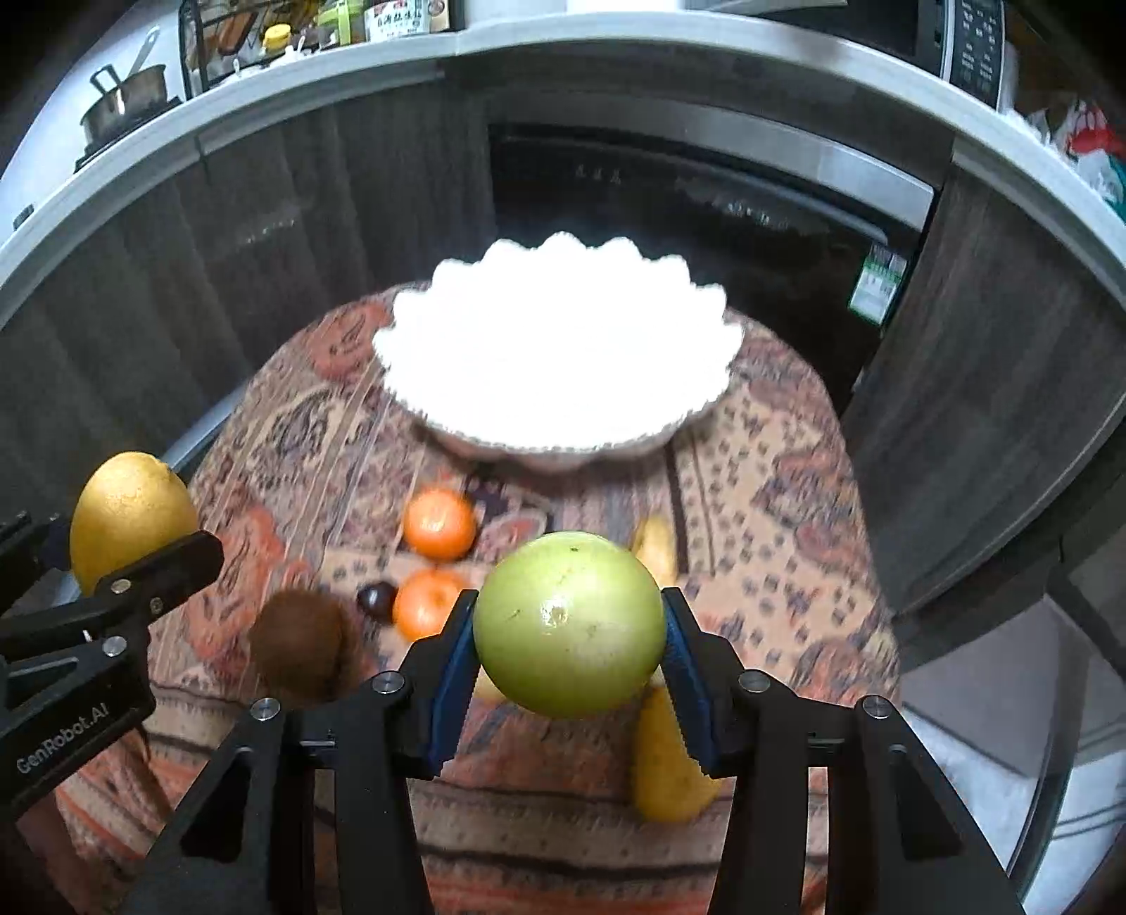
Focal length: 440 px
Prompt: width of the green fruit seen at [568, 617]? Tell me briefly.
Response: It measures about 4.4 centimeters.

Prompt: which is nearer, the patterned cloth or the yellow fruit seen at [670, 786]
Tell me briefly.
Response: It's the yellow fruit.

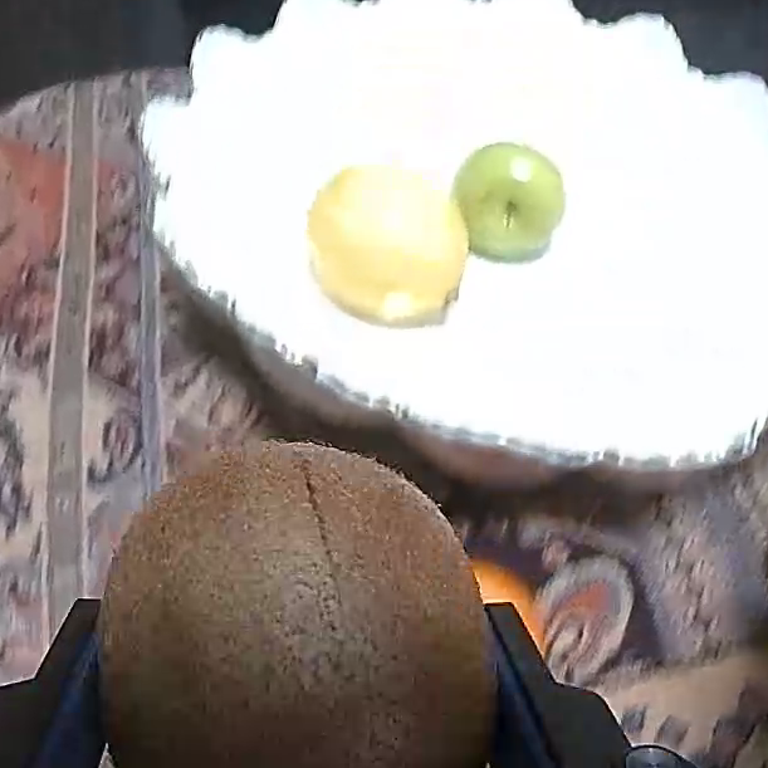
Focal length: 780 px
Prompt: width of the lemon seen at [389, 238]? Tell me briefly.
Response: It measures about 5.7 centimeters.

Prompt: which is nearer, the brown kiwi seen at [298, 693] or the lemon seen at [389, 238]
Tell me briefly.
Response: It's the brown kiwi.

